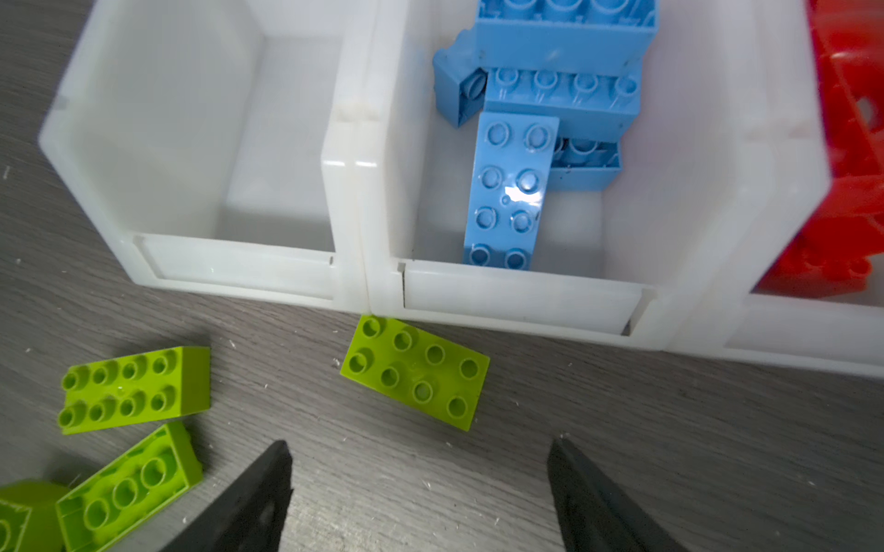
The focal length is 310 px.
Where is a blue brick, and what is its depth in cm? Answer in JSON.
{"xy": [517, 139], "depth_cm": 12.5}
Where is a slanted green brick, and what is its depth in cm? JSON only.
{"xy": [118, 499], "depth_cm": 14.9}
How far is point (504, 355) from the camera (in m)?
0.156
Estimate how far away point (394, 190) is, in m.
0.113
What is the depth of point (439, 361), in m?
0.140
